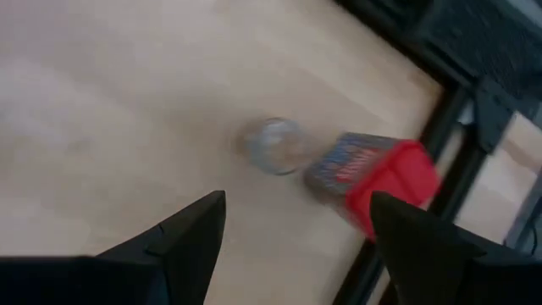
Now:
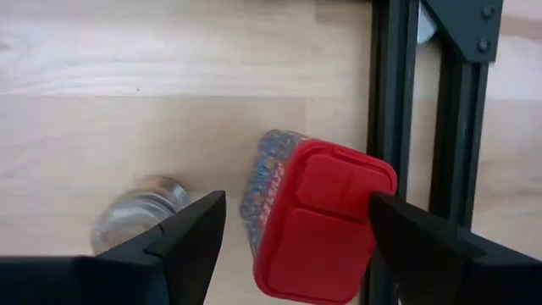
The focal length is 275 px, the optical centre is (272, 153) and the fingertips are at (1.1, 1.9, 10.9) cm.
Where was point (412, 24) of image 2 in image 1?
[463, 111]
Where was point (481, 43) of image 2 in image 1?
[491, 141]
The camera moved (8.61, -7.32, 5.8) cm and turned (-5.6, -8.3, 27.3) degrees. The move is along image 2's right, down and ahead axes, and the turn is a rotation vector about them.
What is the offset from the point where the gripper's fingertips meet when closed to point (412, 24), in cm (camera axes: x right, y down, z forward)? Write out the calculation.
Match in image 1: (463, 111)
Lens distortion: small
Corrected for the turn = (463, 111) rotated by (5.6, 8.3, -27.3) degrees = (481, -30)
Shift in x = 481 - 412 = 69 px
Pixels from centre = 481 - 272 = 209 px
Depth = (focal length × move right - pixels from centre × move ahead) / shift = (275 × 8.61 - 209 × 5.8) / 69 = (2367.75 - 1212.2) / 69 = 1155.55 / 69 = 16.7 cm
Right of the camera ≈ 8.6 cm
Down from the camera ≈ -8.0 cm
From the fingertips = (right, down, depth) - fingertips = (8.6, -8.0, 16.7) - (1.1, 1.9, 10.9) = (7.5, -9.9, 5.8) cm
If I closed now, would that point be between the fingertips? no
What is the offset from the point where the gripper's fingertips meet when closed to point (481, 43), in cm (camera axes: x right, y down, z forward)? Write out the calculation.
Match in image 1: (491, 141)
Lens distortion: small
Corrected for the turn = (491, 141) rotated by (5.6, 8.3, -27.3) degrees = (528, -16)
Shift in y = -16 - 43 = -59 px
Pixels from centre = -16 - 153 = -169 px
Depth = (focal length × move down - pixels from centre × move ahead) / shift = (275 × (-7.32) - (-169) × 5.8) / (-59) = (-2013 - (-980.2)) / (-59) = -1032.8 / (-59) = 17.5 cm
Right of the camera ≈ 13.5 cm
Down from the camera ≈ -7.1 cm
From the fingertips = (right, down, depth) - fingertips = (13.5, -7.1, 17.5) - (1.1, 1.9, 10.9) = (12.4, -9.0, 6.6) cm
If I closed now, would that point be between the fingertips? no
